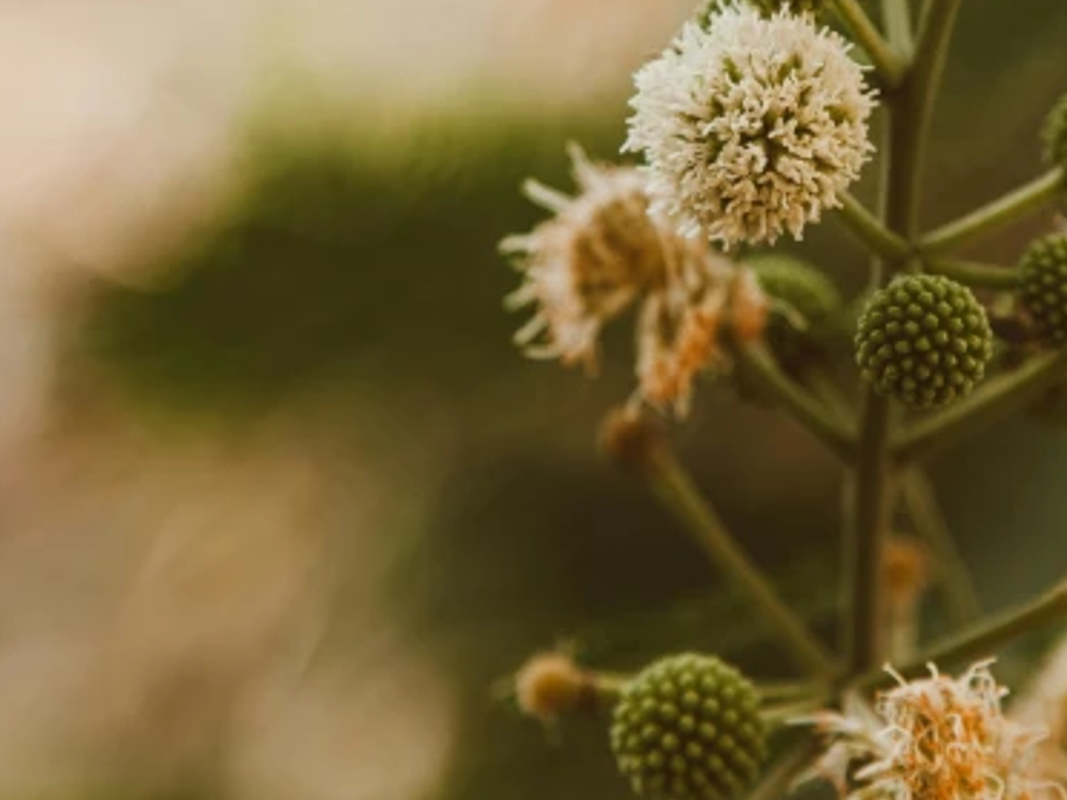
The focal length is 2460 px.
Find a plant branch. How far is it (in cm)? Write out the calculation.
Location: (732, 557)
Edge pixels: (649, 448), (827, 675)
Span in pixels = √((827 − 649)² + (675 − 448)²) = 288 px
Real span ≈ 1.9 cm
Depth = focal length × real span ÷ span in pixels = 2460 × 1.9 ÷ 288 = 16.2 cm
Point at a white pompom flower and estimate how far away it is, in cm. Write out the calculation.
Location: (750, 124)
Edge pixels: (652, 199), (850, 55)
Span in pixels = √((850 − 652)² + (199 − 55)²) = 245 px
Real span ≈ 1.4 cm
Depth = focal length × real span ÷ span in pixels = 2460 × 1.4 ÷ 245 = 14.1 cm
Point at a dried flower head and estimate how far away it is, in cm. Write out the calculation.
Location: (623, 276)
Edge pixels: (526, 187), (718, 351)
Span in pixels = √((718 − 526)² + (351 − 187)²) = 253 px
Real span ≈ 1.7 cm
Depth = focal length × real span ÷ span in pixels = 2460 × 1.7 ÷ 253 = 16.5 cm
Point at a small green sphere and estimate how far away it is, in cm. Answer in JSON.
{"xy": [689, 732], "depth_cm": 15.2}
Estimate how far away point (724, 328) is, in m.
0.16
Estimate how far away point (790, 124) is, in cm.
14.2
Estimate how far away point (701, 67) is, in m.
0.14
